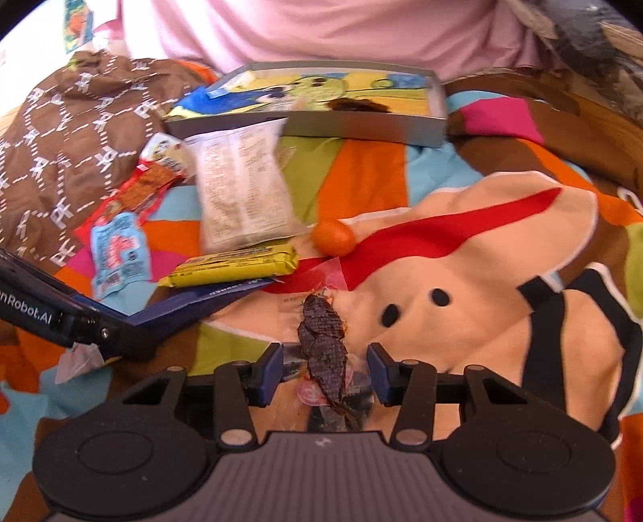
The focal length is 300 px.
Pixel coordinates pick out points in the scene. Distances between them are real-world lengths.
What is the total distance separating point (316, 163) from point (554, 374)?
273 millimetres

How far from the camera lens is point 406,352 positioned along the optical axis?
15.6cm

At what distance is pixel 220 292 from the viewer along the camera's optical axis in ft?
0.614

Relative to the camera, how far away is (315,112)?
0.887 feet

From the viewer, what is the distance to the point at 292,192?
281mm

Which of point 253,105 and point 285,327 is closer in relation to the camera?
point 285,327

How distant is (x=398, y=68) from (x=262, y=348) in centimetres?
48.7

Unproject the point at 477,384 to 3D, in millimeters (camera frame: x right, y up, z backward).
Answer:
(45, -31, -76)

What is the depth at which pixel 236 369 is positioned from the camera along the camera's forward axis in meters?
0.091

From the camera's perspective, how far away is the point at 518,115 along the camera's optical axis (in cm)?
24.1

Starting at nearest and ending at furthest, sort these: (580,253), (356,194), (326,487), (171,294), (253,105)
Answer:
(326,487)
(580,253)
(171,294)
(356,194)
(253,105)

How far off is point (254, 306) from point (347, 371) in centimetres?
9.1

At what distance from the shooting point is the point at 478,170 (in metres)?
0.248

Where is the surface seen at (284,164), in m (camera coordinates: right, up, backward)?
(-0.042, 0.120, -0.293)

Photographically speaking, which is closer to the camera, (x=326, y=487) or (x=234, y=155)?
(x=326, y=487)

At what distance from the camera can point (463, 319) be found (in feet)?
0.508

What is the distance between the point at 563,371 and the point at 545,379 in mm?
12

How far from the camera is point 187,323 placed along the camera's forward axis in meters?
0.178

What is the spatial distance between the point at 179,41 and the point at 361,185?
0.529 metres

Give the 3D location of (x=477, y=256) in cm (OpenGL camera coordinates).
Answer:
(9.9, 1.5, -17.5)

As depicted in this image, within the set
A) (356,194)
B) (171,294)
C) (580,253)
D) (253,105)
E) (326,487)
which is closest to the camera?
(326,487)

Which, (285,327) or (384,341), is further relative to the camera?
(285,327)

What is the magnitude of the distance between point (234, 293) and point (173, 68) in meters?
0.448
